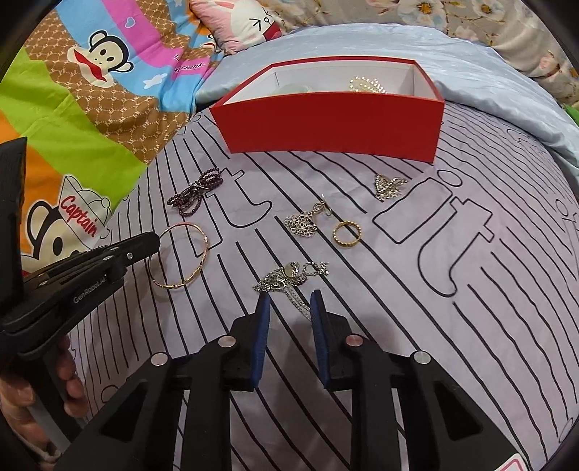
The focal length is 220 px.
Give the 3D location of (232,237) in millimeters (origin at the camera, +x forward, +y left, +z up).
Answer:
(180, 48, 5)

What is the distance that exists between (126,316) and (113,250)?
8.5 centimetres

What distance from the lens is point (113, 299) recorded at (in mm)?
177

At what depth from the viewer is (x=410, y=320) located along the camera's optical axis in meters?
0.117

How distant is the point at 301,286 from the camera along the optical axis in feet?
0.477

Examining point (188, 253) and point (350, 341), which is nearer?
point (350, 341)

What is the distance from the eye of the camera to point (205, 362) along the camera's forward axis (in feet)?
0.215

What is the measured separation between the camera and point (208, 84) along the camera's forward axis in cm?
38.8

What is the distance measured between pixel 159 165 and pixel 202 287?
24.0cm

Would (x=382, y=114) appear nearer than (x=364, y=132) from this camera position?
Yes

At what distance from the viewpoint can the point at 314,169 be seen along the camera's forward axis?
0.650ft

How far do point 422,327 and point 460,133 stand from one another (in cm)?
23.5

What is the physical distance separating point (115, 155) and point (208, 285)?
36.2 centimetres

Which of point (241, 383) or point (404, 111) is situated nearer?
point (241, 383)

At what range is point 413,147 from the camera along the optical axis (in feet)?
0.553

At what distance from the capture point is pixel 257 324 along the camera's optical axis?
0.092 meters

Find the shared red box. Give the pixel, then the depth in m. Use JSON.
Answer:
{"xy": [332, 123], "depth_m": 0.178}

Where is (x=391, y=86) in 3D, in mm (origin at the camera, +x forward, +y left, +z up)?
(254, -153, 239)
